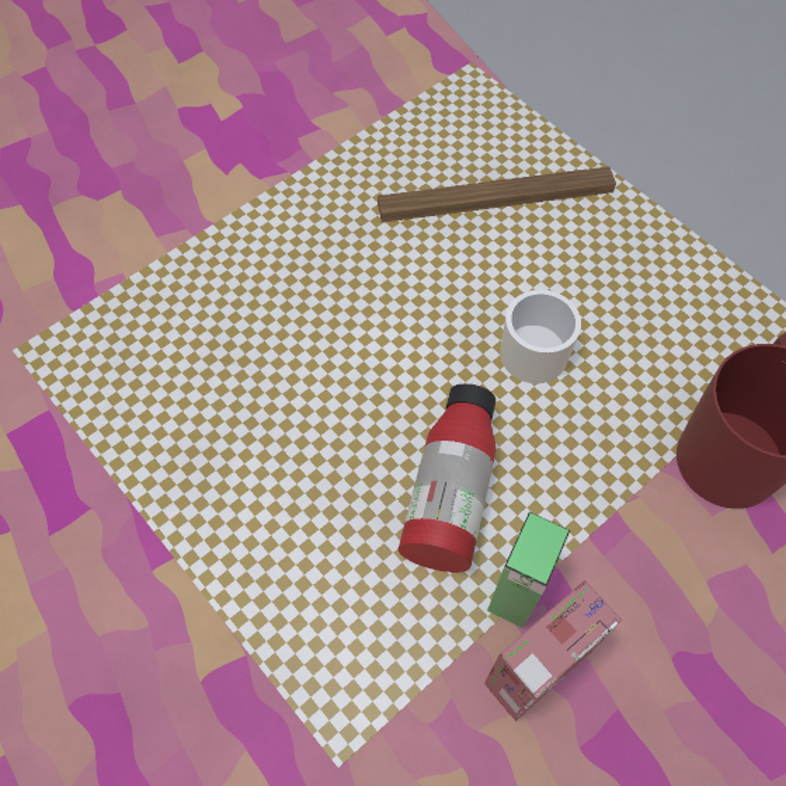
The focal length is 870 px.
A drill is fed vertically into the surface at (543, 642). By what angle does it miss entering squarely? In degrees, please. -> 0°
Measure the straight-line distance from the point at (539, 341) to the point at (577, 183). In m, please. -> 0.143 metres
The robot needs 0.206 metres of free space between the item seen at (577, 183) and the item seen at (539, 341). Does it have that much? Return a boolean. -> False
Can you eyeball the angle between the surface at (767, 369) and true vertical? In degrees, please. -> 2°
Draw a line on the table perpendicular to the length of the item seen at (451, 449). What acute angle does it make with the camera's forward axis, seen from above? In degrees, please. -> 76°
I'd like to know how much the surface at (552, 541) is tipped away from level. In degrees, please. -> 0°
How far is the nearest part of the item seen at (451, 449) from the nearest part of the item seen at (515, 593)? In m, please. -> 0.018 metres
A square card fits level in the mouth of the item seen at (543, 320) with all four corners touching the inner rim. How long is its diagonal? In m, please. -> 0.041 metres
